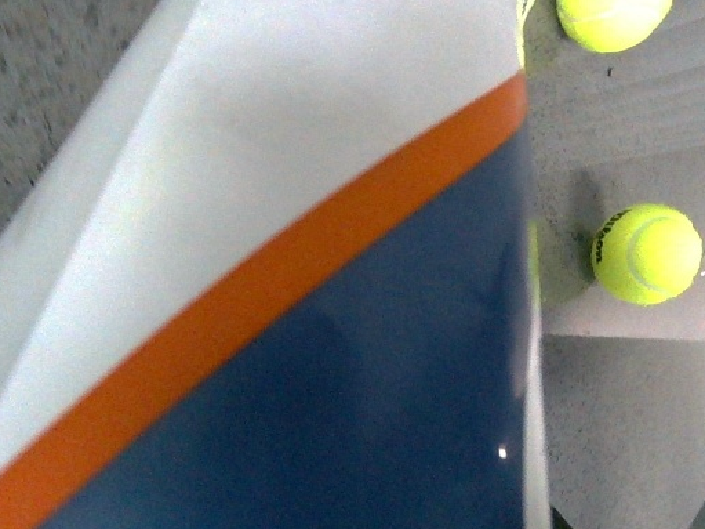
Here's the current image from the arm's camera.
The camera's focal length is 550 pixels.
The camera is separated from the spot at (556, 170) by 34.9 cm.
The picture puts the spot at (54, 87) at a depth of 13.0 cm.
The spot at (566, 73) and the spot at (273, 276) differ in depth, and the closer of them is the spot at (273, 276).
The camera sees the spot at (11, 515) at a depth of 9.7 cm.
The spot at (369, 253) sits 12.7 cm from the camera.
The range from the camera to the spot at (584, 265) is 37.8 cm.
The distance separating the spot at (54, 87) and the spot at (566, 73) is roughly 32.8 cm.
